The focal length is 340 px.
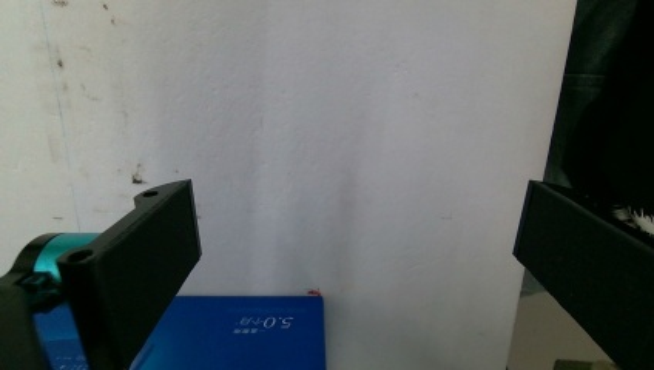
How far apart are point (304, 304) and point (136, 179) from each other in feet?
0.43

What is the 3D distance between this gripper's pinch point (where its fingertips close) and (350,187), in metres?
0.10

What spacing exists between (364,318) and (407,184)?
0.10 m

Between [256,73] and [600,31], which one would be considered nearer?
[256,73]

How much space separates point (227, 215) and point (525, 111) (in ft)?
0.65

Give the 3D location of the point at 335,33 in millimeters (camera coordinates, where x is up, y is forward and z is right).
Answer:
(86, 190, 5)

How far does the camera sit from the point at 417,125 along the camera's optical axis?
0.20m

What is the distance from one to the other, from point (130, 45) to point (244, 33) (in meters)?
0.06

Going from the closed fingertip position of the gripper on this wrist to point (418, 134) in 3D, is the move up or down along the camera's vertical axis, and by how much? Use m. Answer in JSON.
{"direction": "up", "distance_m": 0.038}

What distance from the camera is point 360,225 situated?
0.22 m

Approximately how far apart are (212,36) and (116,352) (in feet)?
0.57

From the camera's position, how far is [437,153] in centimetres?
20.9

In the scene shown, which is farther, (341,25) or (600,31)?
(600,31)

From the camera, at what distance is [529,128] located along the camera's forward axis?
8.17 inches

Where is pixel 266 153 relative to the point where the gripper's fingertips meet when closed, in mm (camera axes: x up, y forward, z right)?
(27, 91, -47)

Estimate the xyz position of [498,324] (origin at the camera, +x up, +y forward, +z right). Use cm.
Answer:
(-10.1, 24.1, 12.5)

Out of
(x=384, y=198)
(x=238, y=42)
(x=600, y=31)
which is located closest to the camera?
(x=238, y=42)

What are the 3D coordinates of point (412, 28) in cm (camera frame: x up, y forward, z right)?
(9.0, 19.1, 4.9)

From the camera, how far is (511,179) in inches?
8.47

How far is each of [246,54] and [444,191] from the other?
0.15 m

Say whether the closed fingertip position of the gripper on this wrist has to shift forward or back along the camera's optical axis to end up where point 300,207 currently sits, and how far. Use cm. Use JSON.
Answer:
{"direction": "forward", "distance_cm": 10.0}

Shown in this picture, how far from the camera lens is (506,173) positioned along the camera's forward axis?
0.702 ft

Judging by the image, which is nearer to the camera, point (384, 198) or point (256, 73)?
point (256, 73)

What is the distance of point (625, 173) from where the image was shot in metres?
0.28

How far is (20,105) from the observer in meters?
0.19

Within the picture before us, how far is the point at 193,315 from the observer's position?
8.08 inches

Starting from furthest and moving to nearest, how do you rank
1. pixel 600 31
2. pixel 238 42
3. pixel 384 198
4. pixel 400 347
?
pixel 600 31, pixel 400 347, pixel 384 198, pixel 238 42
